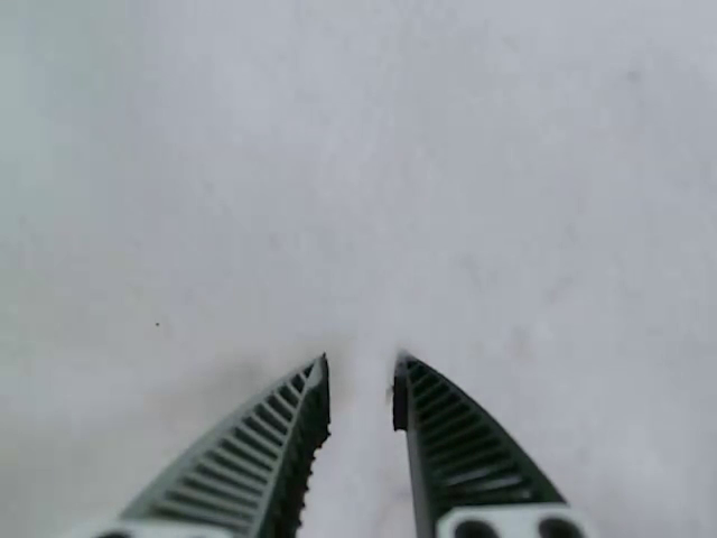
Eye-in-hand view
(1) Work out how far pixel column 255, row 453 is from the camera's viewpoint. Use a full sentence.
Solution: The estimated depth of pixel column 255, row 453 from the camera is 9.5 cm.
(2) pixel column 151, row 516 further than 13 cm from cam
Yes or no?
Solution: No
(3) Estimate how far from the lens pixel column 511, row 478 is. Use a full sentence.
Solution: The image puts pixel column 511, row 478 at a depth of 8.8 cm.
